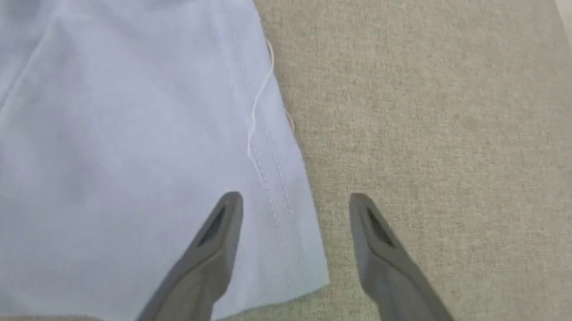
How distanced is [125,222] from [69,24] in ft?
0.259

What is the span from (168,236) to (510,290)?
16.3 cm

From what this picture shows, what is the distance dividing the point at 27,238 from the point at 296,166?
9.8 cm

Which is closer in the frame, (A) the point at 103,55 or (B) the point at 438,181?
(A) the point at 103,55

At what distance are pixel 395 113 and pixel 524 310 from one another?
0.118m

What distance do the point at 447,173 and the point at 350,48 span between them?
81 mm

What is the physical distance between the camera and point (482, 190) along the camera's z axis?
6.46 inches

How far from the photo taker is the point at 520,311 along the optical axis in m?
0.154

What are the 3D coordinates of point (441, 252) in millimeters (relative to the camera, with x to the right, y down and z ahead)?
(73, 43, 149)

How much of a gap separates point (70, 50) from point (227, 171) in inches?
2.94

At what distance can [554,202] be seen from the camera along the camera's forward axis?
0.178 m

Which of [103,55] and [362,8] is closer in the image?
[103,55]

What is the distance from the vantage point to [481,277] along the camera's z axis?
0.499 feet

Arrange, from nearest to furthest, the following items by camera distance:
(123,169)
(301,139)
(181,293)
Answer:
(181,293) < (123,169) < (301,139)

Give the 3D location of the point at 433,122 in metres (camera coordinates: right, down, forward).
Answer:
(0.077, -0.020, 0.166)

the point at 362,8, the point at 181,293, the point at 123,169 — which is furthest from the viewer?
the point at 362,8

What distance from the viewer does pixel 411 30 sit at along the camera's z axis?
0.595 ft

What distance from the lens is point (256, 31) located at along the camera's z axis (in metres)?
0.144

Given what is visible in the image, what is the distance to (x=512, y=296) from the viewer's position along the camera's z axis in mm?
154

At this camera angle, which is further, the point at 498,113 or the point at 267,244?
the point at 498,113

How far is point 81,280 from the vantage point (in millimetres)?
111

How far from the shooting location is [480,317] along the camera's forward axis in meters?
0.148

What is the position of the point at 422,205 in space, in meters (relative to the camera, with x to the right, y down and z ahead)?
(0.065, 0.021, 0.151)
